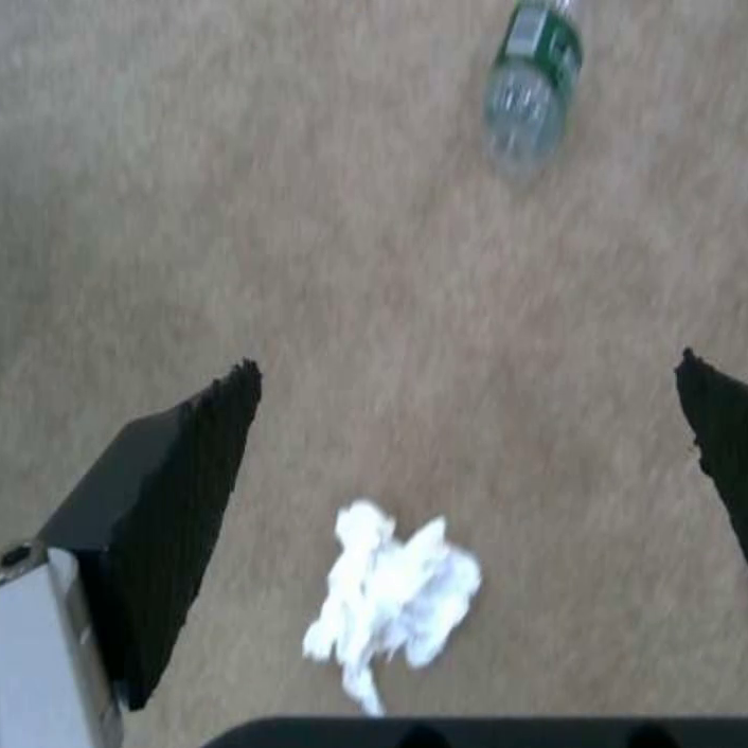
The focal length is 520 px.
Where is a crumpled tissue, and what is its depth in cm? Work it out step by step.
Pixel: (393, 599)
Endpoints: (326, 594), (454, 629)
Apparent size = √((454 − 326)² + (629 − 594)²) = 133 px
True size ≈ 7.5 cm
Depth = focal length × true size / apparent size = 520 × 7.5 / 133 = 29.3 cm
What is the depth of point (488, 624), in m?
0.30
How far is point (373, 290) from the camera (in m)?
0.36
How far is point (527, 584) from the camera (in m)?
0.31
